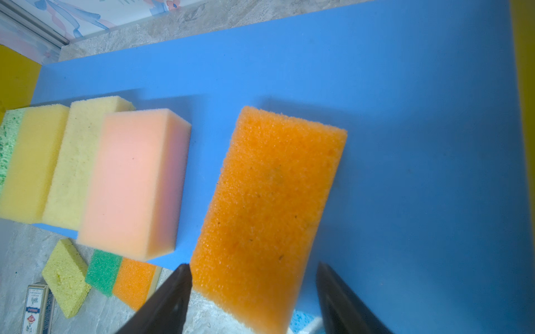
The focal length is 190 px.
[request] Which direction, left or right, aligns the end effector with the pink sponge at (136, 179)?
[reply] That's left.
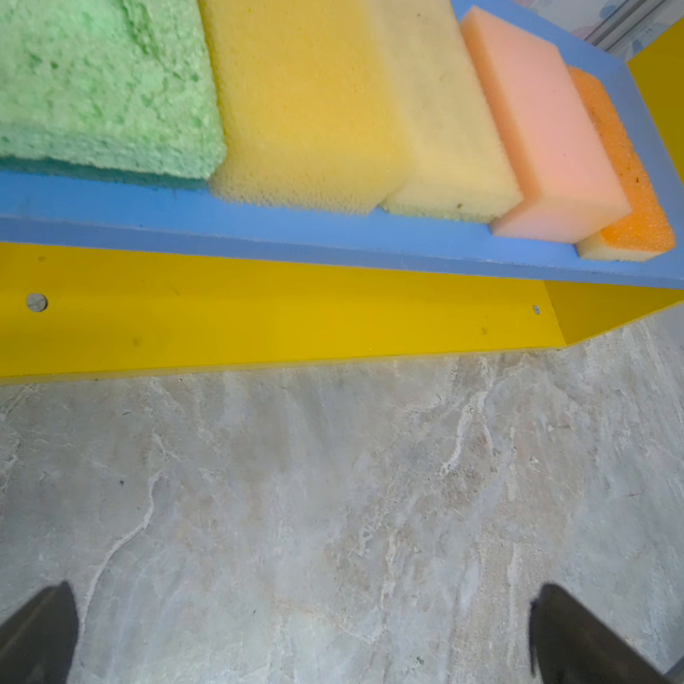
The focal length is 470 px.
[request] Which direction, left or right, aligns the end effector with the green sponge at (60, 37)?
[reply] That's left.
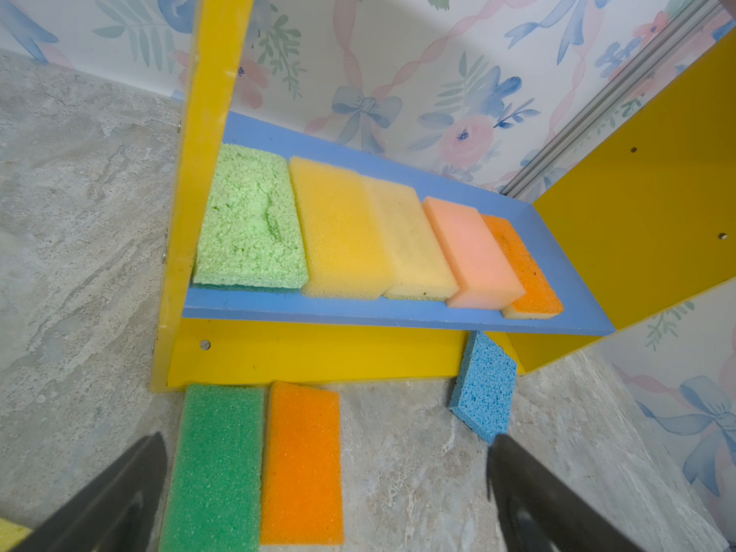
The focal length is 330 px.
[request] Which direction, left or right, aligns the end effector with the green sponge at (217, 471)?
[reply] That's left.
